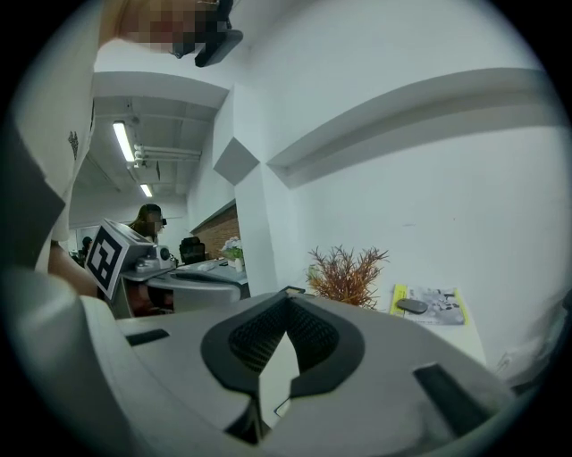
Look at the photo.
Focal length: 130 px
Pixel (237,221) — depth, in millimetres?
1479 mm
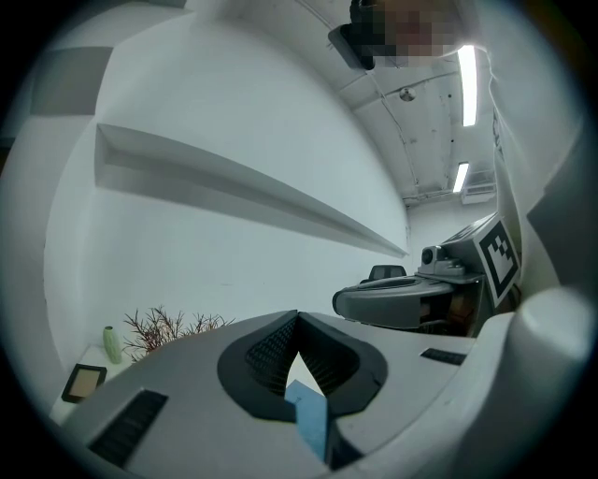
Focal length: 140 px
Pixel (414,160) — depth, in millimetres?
2322 mm
